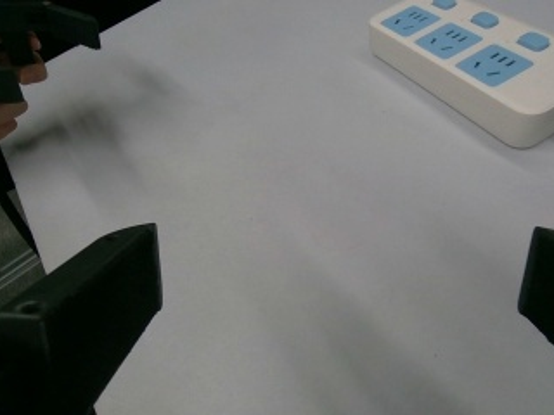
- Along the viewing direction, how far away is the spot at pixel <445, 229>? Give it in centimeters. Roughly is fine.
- 21 centimeters
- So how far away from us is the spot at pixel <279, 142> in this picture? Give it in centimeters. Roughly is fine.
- 29 centimeters
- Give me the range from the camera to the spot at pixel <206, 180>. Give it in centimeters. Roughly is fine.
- 29 centimeters
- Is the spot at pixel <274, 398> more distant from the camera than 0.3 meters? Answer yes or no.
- no
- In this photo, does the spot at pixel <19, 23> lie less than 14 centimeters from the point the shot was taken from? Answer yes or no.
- no
